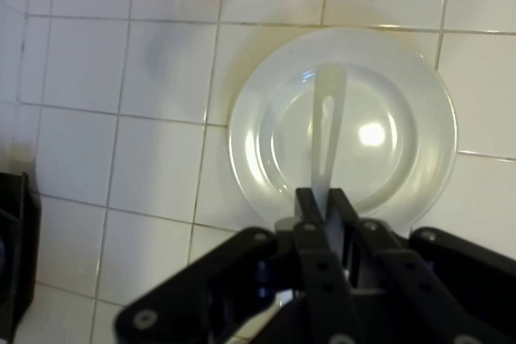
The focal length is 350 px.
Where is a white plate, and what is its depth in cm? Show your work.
Location: (431, 134)
Opposite edges: (228, 120), (456, 137)
Size in the image = √((456 - 228)² + (137 - 120)²) = 229 px
Actual size ≈ 21.6 cm
Distance = focal length · actual size / size in the image = 350 · 21.6 / 229 = 33.0 cm
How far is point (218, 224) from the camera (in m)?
0.39
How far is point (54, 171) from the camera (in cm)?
43.9
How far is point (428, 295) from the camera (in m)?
0.09
